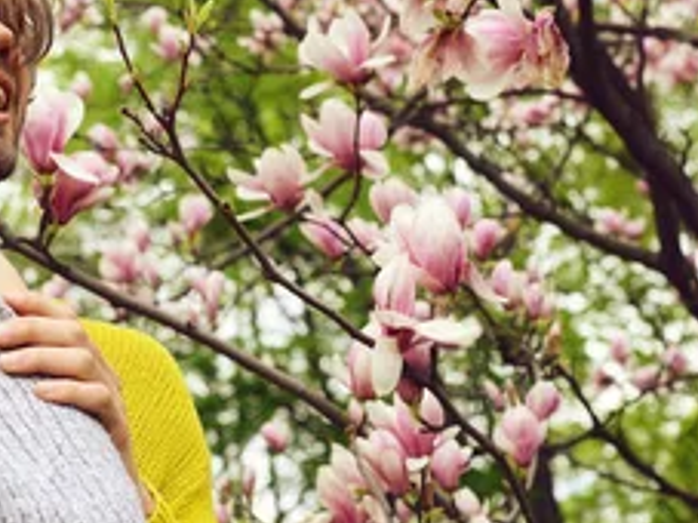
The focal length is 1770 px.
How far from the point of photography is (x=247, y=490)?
11.3ft

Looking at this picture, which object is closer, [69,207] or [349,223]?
[69,207]

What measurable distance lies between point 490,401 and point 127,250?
83cm

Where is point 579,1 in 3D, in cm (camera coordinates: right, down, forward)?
(40, -46, 311)

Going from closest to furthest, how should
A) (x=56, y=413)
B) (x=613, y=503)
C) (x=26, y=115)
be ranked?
(x=56, y=413) < (x=26, y=115) < (x=613, y=503)

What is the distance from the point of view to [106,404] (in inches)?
60.5

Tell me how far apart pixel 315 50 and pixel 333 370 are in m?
0.55

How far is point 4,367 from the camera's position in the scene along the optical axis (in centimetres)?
149

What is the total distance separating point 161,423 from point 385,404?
563 mm

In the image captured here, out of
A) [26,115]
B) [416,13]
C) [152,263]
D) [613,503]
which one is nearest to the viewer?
[416,13]

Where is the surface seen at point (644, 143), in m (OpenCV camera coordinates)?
(0.55, -0.22, 3.30)

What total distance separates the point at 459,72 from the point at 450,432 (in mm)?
764

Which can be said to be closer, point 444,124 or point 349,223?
point 349,223

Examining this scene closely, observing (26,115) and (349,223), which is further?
(349,223)

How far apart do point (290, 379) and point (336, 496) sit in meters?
0.23

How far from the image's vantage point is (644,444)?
11.2m

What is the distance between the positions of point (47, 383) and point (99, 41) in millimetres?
7036

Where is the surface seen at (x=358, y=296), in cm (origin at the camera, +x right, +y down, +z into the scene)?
(4, 18, 897)

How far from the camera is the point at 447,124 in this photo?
4.35 m

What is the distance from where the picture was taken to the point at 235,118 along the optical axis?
8.33 m

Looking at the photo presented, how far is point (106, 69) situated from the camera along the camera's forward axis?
32.4 ft

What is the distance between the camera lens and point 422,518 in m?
2.34

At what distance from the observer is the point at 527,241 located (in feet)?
25.8
